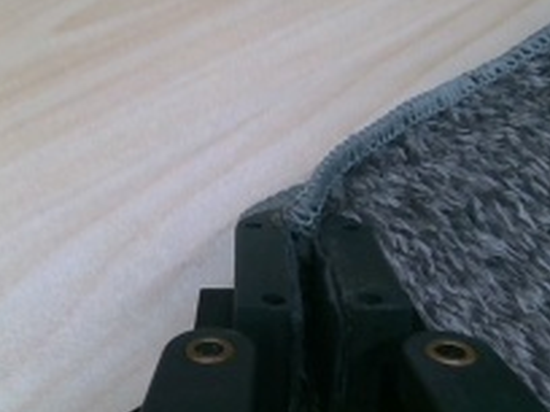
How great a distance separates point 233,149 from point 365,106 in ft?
0.122

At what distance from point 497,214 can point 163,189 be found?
0.243 ft

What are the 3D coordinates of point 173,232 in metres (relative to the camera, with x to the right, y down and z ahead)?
(-0.024, 0.006, 0.134)

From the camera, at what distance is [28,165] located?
0.140m

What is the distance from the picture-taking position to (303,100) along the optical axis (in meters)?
0.155

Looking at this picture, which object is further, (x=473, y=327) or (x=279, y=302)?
(x=473, y=327)

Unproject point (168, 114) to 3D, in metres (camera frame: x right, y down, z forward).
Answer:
(-0.028, -0.023, 0.150)

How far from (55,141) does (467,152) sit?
9.7cm

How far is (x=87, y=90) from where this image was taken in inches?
5.99

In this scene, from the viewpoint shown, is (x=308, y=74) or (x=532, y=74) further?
(x=308, y=74)

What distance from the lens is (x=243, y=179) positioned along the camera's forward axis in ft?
0.467

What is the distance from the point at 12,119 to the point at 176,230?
0.175 ft

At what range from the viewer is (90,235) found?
0.132m

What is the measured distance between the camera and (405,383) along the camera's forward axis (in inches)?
2.62

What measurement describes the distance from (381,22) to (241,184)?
2.65 inches

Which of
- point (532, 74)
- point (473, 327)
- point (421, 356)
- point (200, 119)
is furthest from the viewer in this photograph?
point (200, 119)

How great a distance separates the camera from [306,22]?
168 millimetres

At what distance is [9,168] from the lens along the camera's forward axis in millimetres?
139

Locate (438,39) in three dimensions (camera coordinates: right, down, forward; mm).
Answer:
(46, -47, 169)

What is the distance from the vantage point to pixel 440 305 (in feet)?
0.338

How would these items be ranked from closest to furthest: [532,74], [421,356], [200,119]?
[421,356] → [532,74] → [200,119]

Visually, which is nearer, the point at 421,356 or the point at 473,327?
the point at 421,356

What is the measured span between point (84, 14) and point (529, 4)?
0.130m
